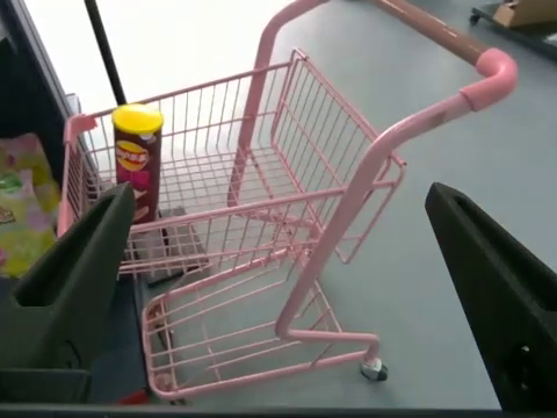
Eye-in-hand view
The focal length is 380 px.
<question>Compared with the point at (x=462, y=181), is the maroon can near (x=137, y=157) farther from the camera?</question>
<answer>No.</answer>
<question>Next: the point at (x=140, y=317) or the point at (x=382, y=322), which is closer to the camera?</question>
<answer>Pretty sure it's the point at (x=140, y=317).</answer>
<question>Taking depth into account, what's the distance between the maroon can near (x=137, y=157) and the point at (x=189, y=382)?</question>
<answer>My estimate is 73.1 centimetres.</answer>
<question>What depth would a depth sensor at the camera report for the point at (x=86, y=45)?</question>
<answer>The camera is 219.5 centimetres from the point at (x=86, y=45).</answer>
<question>Calculate the distance from the point at (x=140, y=317) to the point at (x=86, y=45).</question>
<answer>Around 189.3 centimetres, point to point.</answer>
<question>Compute the depth of the point at (x=23, y=64) in camera coordinates.</question>
<answer>About 62.7 centimetres.</answer>
<question>Can you tell how far the point at (x=189, y=382) is from the camera?</question>
<answer>I'd say 100.9 centimetres.</answer>
<question>How much distance separates the camera from the point at (x=187, y=386)?</question>
<answer>It's roughly 100.5 centimetres from the lens.</answer>
